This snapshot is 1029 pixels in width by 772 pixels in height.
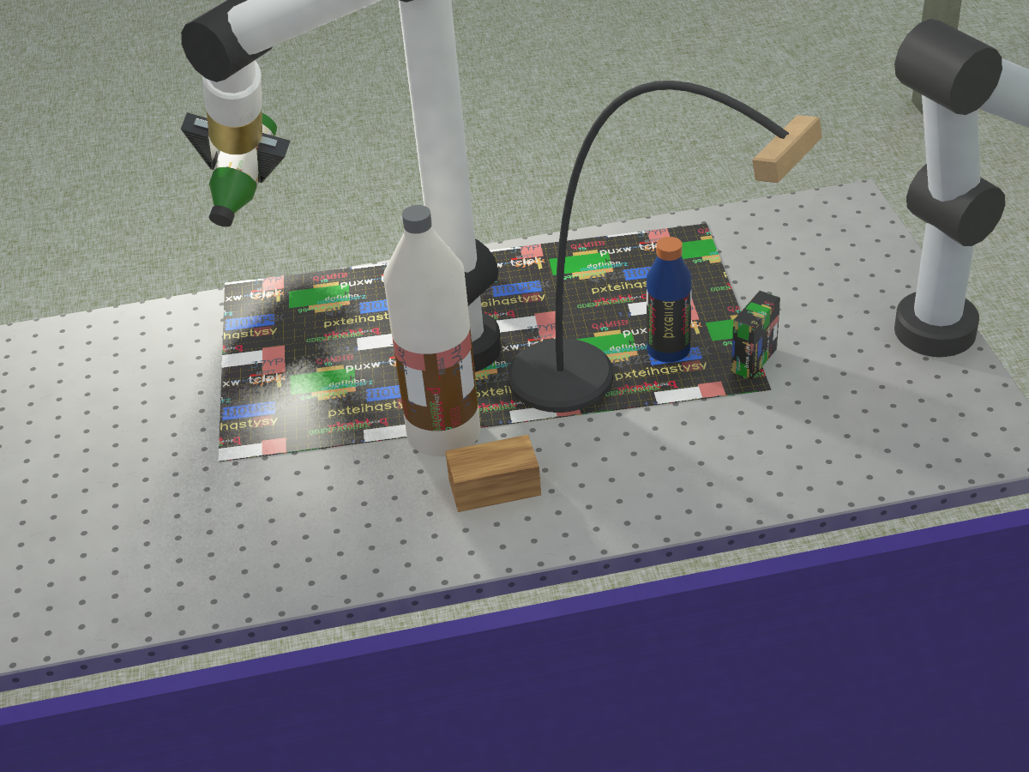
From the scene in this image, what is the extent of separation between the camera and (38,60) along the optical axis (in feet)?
12.864

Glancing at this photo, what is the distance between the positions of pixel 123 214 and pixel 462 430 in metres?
1.859

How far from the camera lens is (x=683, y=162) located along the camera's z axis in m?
3.370

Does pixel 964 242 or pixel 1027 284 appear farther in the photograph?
pixel 1027 284

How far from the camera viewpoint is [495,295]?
6.488 feet

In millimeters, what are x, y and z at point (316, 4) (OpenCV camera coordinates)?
(-208, -402, 1590)

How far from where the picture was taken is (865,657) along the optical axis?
1.565m

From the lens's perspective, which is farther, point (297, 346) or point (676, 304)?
point (297, 346)

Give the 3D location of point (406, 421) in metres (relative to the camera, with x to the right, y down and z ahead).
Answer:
(-0.125, 0.041, 1.749)

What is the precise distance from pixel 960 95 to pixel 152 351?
1.032 metres

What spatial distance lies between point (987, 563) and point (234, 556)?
0.794 meters

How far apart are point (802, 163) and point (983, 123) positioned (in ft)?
1.456

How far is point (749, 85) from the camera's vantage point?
3605mm

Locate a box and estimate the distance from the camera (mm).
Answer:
(755, 334), 1777 mm

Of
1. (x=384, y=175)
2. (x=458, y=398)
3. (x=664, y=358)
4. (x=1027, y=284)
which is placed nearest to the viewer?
(x=458, y=398)

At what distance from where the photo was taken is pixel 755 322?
5.816ft

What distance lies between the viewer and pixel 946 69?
1.556 meters

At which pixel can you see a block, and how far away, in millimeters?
[493, 473], 1664 millimeters

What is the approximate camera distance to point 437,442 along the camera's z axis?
173.9cm
